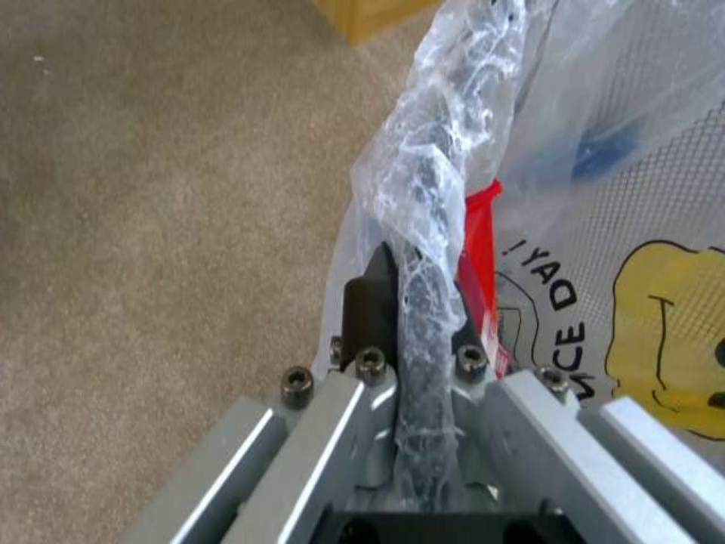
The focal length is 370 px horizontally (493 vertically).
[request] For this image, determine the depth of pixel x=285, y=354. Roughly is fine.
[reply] About 495 mm.
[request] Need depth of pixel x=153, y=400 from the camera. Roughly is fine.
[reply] About 440 mm.
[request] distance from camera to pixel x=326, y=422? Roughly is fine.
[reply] About 82 mm.
